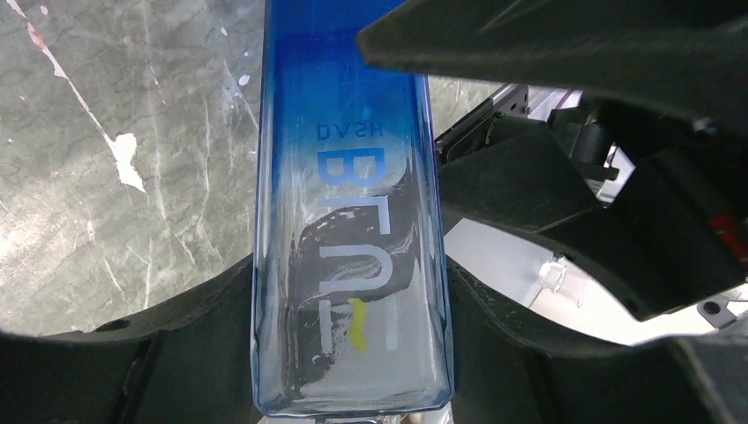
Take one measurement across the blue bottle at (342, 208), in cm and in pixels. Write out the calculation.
True span ≈ 6.1 cm
Endpoints: (258, 208), (438, 208)
Span in the image = 438 − 258 = 180 px
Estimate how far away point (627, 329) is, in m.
0.754
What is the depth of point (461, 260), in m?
0.541
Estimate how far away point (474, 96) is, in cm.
44.1
